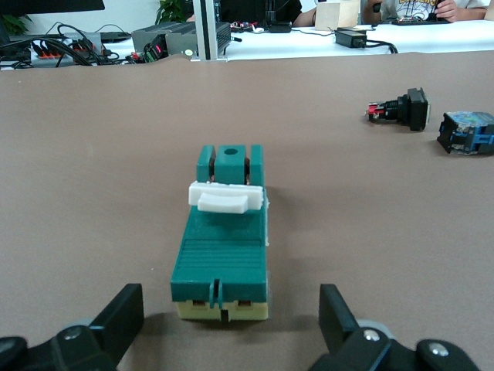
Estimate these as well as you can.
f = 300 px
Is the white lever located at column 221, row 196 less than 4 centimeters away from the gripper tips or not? No.
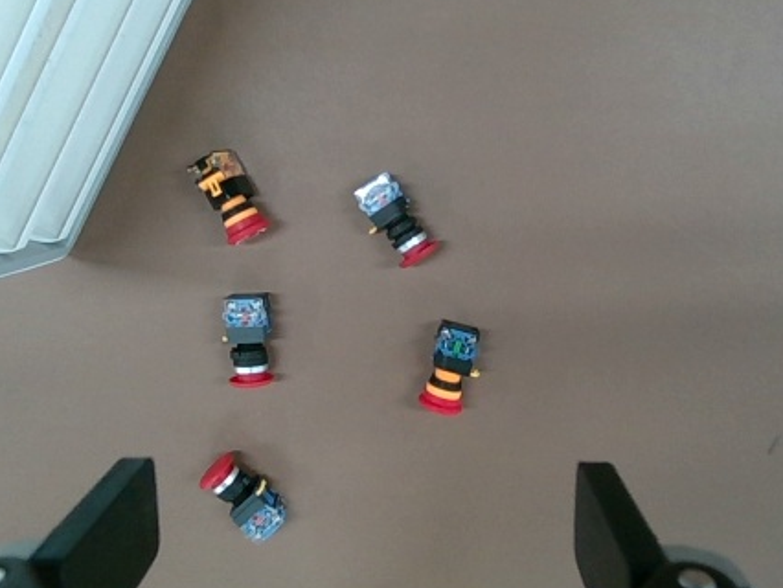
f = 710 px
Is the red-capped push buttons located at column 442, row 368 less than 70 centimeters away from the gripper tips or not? Yes.
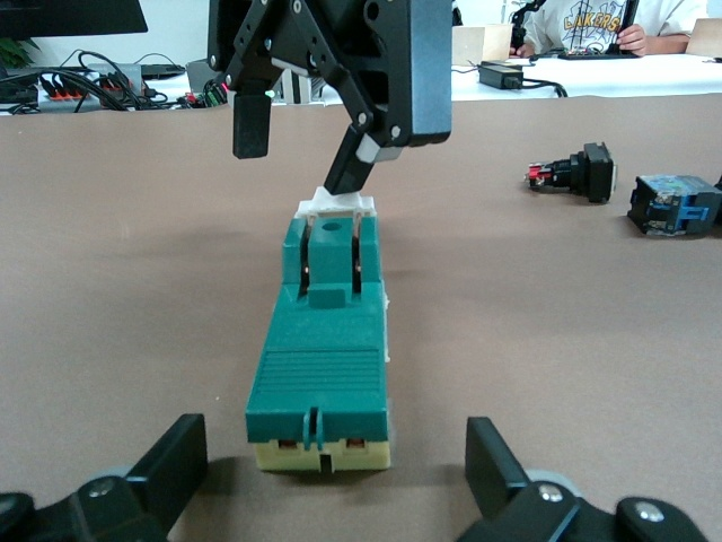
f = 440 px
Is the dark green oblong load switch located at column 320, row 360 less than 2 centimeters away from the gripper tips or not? No.
